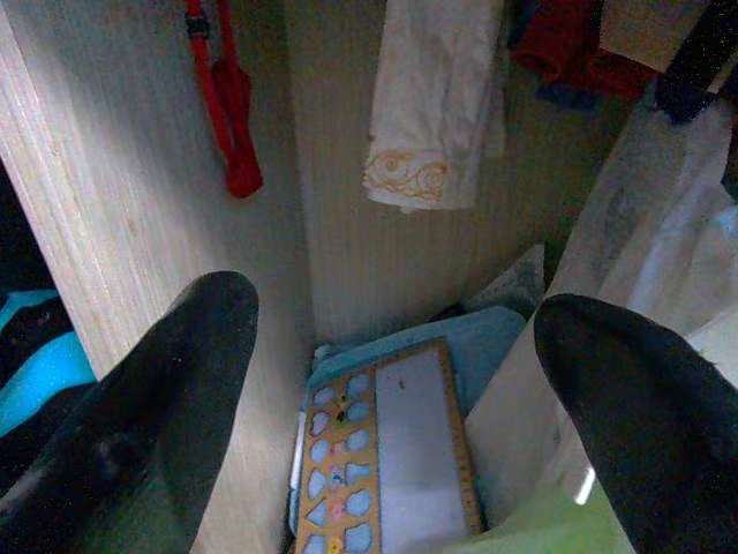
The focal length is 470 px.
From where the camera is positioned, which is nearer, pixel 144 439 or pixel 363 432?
pixel 144 439

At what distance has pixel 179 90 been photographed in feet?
0.949

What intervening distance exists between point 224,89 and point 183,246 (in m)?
0.109

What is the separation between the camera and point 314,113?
0.519 m

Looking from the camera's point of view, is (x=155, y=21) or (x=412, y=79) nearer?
(x=155, y=21)

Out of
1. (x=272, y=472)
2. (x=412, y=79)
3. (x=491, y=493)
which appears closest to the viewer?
(x=412, y=79)

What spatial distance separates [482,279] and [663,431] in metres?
0.549

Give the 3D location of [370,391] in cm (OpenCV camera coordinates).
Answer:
(-0.2, 15.0, 60.8)

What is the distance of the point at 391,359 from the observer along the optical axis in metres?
0.626

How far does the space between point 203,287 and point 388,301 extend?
21.94 inches

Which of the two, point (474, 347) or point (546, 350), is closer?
point (546, 350)

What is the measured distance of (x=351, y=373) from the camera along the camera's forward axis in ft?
2.115

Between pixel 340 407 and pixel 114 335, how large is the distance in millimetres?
388

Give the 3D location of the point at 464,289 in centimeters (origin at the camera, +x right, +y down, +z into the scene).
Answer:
(11.9, 1.7, 61.5)

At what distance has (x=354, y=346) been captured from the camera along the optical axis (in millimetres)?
680

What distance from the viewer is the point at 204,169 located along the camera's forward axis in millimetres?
333

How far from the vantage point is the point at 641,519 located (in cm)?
7.2

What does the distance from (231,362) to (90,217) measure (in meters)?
0.194

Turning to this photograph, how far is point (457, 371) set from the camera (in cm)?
56.4

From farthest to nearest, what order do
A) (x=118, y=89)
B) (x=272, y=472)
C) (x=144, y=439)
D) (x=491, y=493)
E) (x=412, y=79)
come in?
(x=272, y=472) → (x=491, y=493) → (x=412, y=79) → (x=118, y=89) → (x=144, y=439)

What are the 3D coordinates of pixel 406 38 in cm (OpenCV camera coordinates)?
(2.2, -15.5, 30.7)

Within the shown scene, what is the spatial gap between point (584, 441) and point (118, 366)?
8.2cm

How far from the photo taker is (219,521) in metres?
0.403
